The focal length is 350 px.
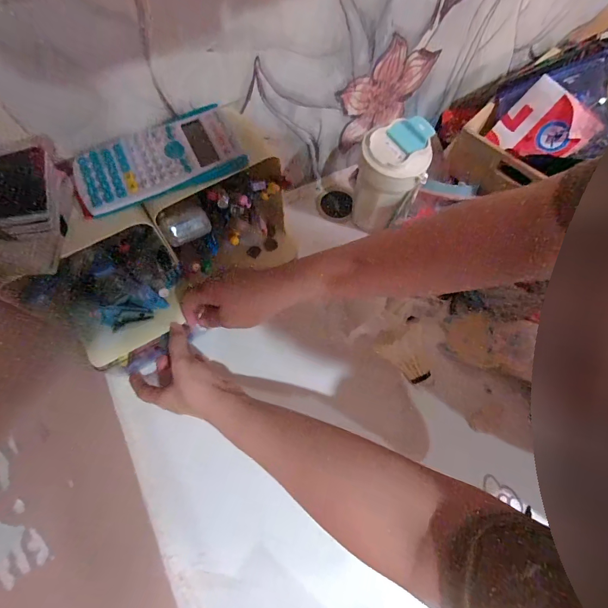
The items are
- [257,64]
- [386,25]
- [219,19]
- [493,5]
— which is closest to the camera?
[219,19]

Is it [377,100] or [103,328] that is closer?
[103,328]

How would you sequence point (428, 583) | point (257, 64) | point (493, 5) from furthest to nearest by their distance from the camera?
1. point (493, 5)
2. point (257, 64)
3. point (428, 583)

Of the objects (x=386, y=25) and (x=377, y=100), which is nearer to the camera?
(x=386, y=25)

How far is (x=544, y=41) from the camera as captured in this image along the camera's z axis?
1.870 ft

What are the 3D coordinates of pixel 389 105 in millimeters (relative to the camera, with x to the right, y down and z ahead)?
(128, -296, 528)

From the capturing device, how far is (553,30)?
1.834 feet

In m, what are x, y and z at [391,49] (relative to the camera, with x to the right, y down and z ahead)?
(0.111, -0.322, 0.449)

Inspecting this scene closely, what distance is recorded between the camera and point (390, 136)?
44.8 centimetres

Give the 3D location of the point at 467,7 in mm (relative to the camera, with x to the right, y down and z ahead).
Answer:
(209, -377, 452)

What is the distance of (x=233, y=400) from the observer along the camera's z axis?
359mm

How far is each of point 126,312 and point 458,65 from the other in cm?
59.5

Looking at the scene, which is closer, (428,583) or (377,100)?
(428,583)

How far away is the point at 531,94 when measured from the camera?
500 mm

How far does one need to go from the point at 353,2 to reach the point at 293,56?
7.8 cm

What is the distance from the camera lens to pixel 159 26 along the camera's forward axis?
0.313 meters

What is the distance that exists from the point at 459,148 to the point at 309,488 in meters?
0.503

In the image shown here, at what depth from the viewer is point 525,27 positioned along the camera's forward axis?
53.3cm

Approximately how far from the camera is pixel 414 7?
41.9 centimetres

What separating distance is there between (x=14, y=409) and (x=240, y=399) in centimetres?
22.9

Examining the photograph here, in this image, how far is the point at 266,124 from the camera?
1.468 ft

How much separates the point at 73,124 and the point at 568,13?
2.344 ft

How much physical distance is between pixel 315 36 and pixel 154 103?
190 mm
